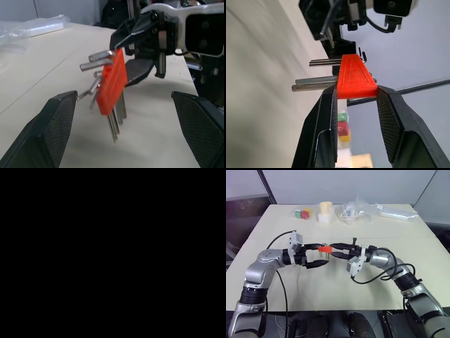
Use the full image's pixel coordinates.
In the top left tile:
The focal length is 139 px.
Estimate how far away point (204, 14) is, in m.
0.127
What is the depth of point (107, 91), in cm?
9.0
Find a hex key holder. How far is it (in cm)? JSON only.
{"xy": [113, 82], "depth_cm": 9.6}
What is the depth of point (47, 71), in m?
0.354
